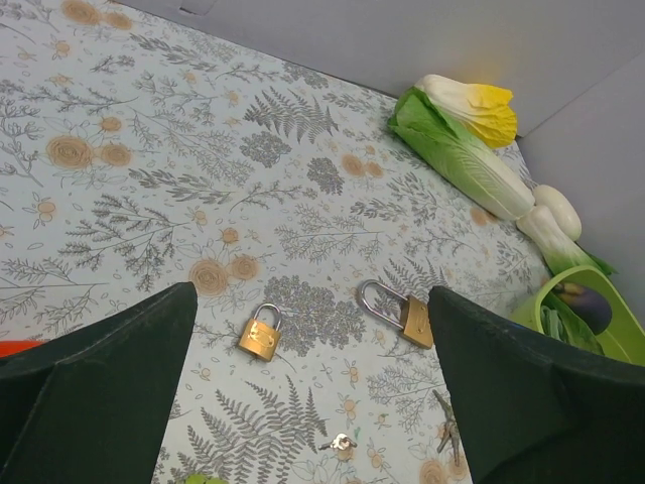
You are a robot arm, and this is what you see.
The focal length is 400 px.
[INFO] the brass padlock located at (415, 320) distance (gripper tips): 374 mm.
